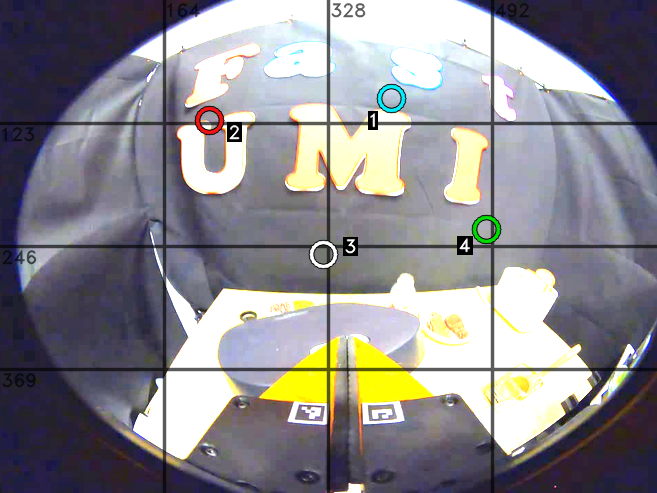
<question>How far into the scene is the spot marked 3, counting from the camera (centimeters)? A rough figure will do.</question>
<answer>73</answer>
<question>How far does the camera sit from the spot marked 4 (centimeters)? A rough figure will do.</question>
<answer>66</answer>
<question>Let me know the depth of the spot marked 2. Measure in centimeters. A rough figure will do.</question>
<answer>55</answer>
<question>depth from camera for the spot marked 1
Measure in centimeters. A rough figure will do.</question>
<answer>50</answer>
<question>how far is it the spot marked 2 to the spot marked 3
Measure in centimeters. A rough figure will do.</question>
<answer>68</answer>
